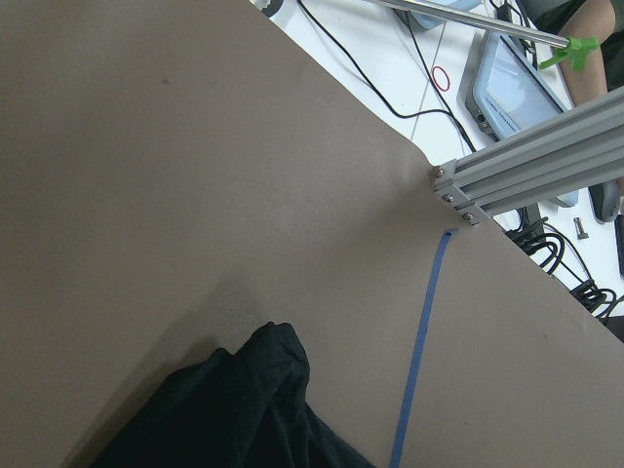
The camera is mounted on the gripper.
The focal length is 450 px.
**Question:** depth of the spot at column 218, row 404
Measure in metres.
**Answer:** 0.247 m

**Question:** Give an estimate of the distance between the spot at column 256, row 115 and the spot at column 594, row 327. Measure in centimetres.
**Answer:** 50.5 cm

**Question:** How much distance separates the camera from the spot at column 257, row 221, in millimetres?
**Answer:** 322 mm

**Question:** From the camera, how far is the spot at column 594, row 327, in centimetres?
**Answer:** 57.4 cm

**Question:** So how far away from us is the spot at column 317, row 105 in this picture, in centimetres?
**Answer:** 38.4 cm

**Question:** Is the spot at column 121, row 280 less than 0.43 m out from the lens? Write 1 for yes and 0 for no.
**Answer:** 1

